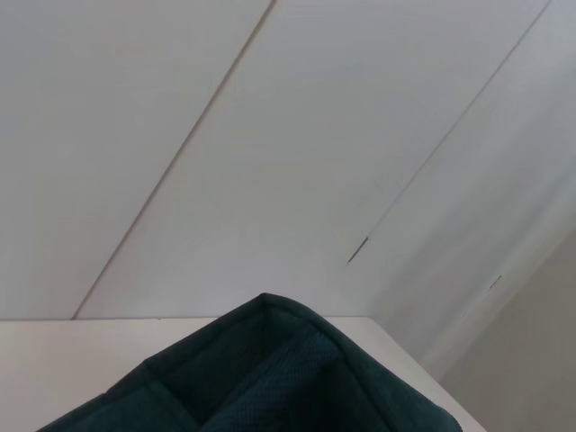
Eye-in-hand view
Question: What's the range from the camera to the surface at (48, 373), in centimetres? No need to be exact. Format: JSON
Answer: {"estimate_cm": 42}

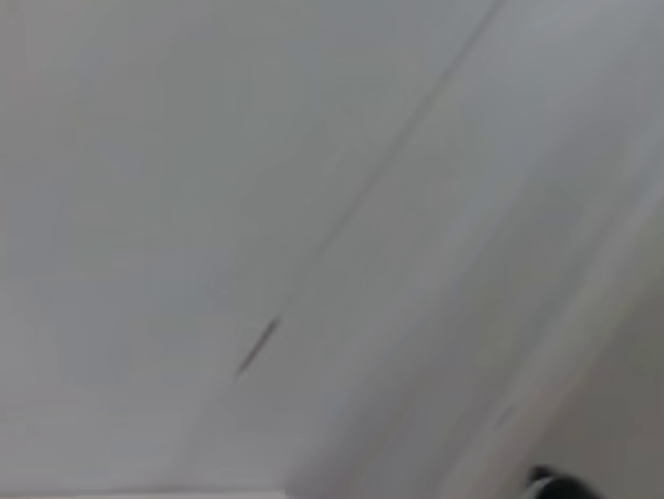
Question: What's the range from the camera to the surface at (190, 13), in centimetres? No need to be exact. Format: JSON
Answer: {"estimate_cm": 44}

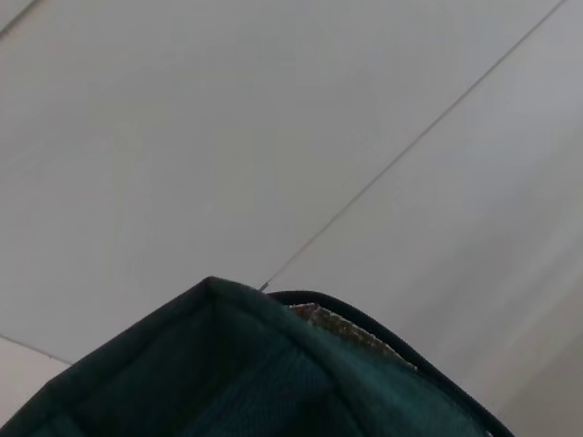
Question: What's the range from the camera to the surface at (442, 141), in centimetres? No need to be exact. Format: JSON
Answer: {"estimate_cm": 73}

